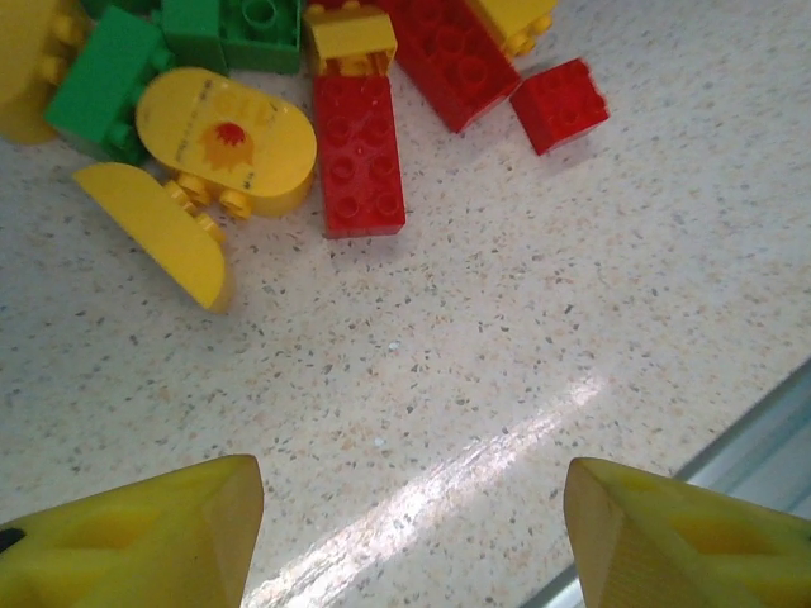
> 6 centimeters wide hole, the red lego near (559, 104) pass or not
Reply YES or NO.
YES
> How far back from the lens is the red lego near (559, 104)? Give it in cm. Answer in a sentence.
It's roughly 22.0 centimeters from the lens.
